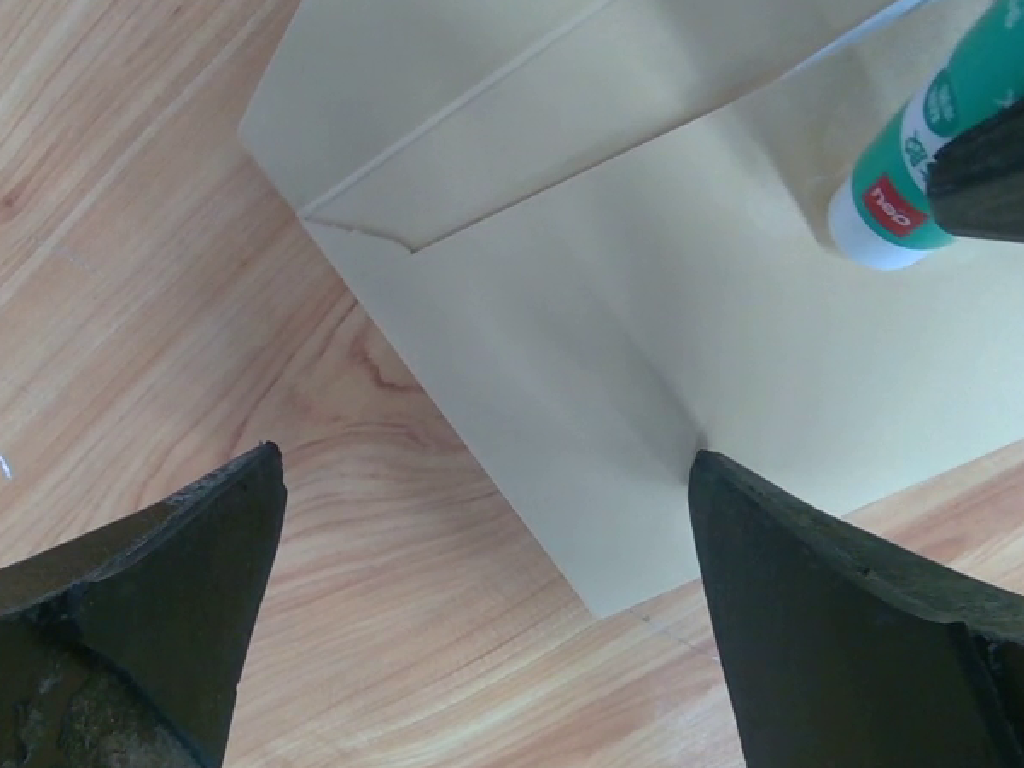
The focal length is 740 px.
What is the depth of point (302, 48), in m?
0.127
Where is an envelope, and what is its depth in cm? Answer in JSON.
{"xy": [616, 306], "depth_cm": 13.9}
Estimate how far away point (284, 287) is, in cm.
14.6
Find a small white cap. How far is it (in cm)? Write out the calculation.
Position in the image: (859, 241)
Opposite edges: (830, 203), (900, 267)
Size in the image = sqrt((900 - 830)**2 + (267 - 203)**2) = 95 px
Actual size ~ 1.6 cm
Distance from the camera = focal length * actual size / size in the image = 740 * 1.6 / 95 = 12.5 cm
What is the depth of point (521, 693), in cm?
18.3
